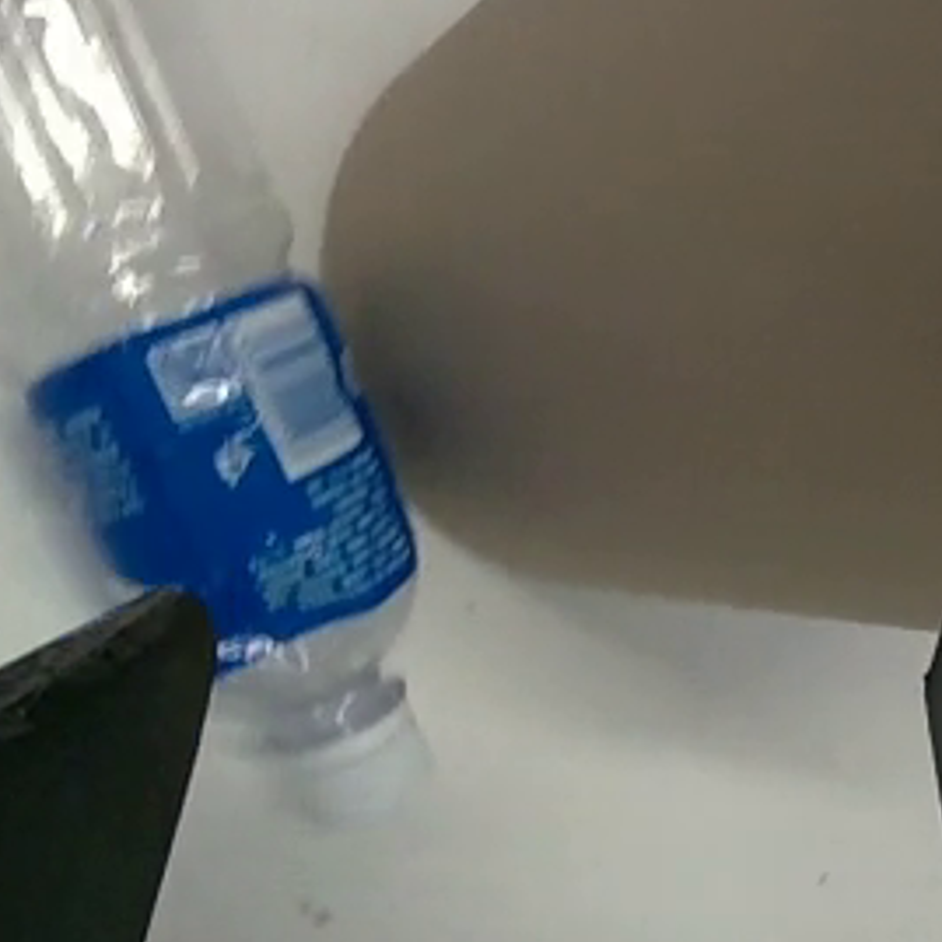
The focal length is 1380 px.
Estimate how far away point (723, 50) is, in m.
0.193
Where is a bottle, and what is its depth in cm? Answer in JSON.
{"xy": [33, 71], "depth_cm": 30.7}
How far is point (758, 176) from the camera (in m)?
0.190
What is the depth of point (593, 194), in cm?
22.8
